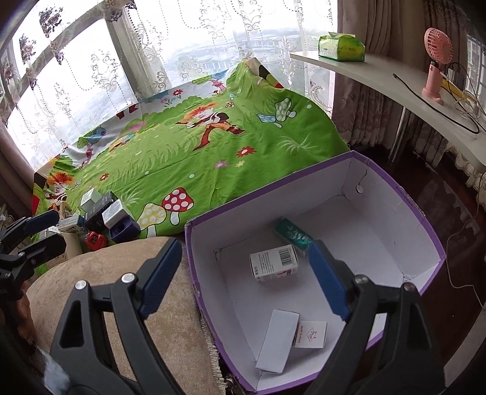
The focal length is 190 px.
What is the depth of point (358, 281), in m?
0.066
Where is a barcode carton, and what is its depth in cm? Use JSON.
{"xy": [273, 264], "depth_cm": 26.0}
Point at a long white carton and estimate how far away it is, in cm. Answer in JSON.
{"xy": [278, 340], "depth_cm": 16.7}
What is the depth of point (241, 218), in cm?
28.7
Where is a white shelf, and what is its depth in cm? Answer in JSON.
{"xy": [379, 82], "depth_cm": 28.6}
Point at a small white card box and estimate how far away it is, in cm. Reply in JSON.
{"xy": [311, 334], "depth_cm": 17.9}
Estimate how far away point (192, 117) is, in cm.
51.1
